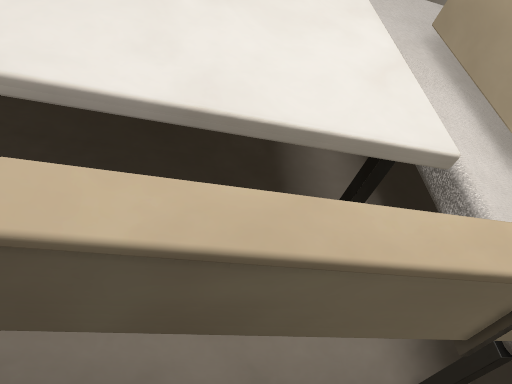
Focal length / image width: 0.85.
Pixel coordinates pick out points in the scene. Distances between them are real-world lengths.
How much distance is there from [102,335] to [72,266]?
3.156ft

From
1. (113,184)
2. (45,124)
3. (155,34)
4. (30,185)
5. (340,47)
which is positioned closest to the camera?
(30,185)

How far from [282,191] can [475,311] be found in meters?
1.339

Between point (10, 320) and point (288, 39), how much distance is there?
1.119 metres

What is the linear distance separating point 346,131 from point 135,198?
0.737 metres

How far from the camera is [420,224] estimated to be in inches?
27.56

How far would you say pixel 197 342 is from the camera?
1.481 metres

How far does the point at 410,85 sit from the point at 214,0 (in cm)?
70.0

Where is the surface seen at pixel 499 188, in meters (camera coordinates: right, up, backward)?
(0.850, 0.012, -1.536)

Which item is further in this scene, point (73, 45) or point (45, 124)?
point (45, 124)

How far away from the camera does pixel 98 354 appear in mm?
1358

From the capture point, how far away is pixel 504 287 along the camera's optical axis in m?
0.741

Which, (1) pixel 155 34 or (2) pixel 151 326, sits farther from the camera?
(1) pixel 155 34

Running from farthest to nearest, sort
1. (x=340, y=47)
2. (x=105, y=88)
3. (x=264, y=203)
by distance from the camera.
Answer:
(x=340, y=47)
(x=105, y=88)
(x=264, y=203)

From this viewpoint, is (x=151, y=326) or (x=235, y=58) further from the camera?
(x=235, y=58)

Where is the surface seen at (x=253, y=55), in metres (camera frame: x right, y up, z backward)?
(-0.007, 0.393, -1.268)

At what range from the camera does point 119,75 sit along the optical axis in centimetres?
101.6

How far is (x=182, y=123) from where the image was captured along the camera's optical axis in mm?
1059

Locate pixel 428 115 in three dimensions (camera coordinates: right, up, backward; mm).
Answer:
(534, 237, -1361)

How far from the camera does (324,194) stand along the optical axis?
2177 mm

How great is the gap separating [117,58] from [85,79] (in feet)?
0.397

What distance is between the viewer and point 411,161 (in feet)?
4.131

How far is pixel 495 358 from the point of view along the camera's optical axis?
132.0 centimetres
